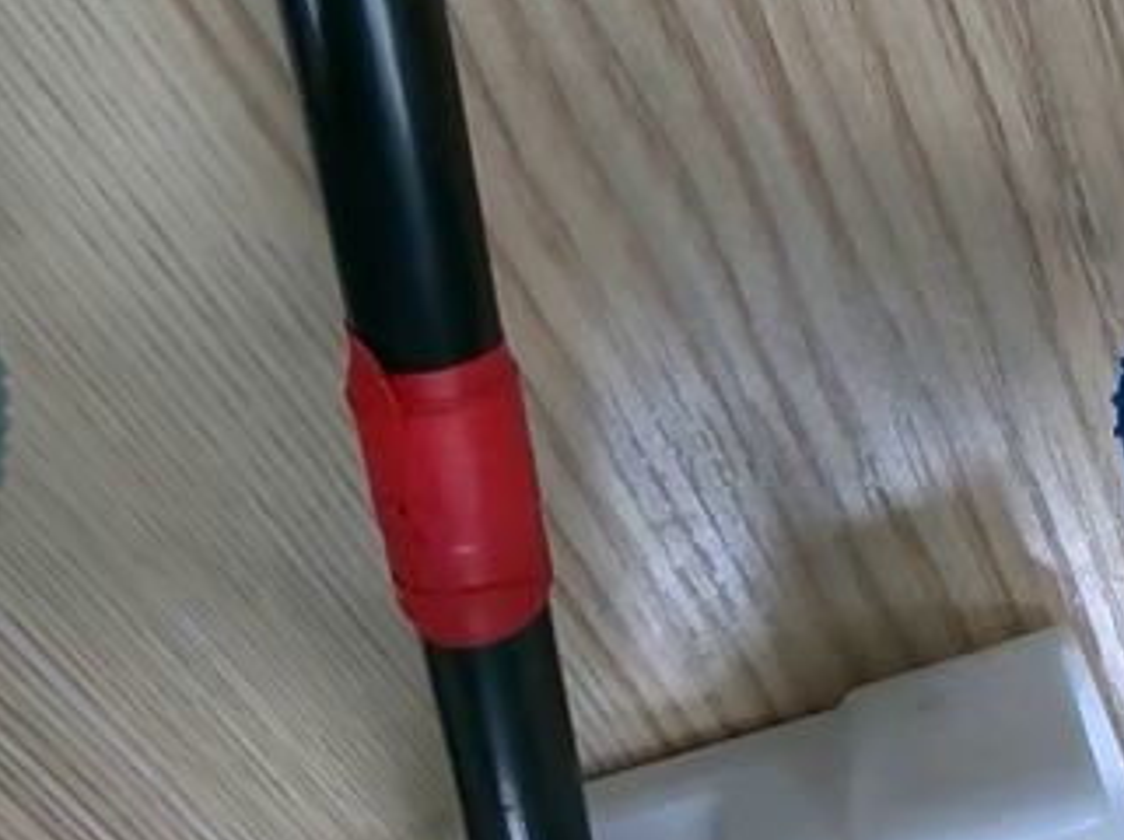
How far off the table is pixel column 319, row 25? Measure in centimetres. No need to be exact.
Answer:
2
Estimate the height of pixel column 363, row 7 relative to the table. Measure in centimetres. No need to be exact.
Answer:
2
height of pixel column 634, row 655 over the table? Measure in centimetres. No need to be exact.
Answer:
0
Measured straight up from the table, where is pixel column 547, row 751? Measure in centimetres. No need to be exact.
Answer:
3
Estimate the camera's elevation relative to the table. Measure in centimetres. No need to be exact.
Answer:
12
